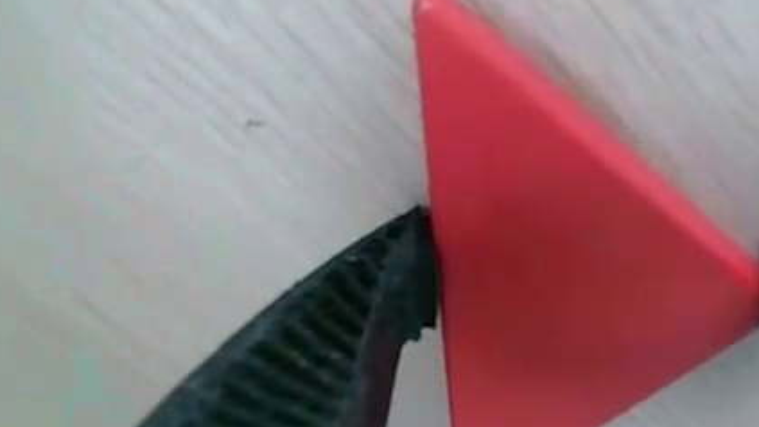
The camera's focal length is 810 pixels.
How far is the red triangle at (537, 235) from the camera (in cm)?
11.1
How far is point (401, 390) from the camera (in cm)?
13.9
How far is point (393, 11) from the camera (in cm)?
10.2
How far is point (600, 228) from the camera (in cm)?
11.0
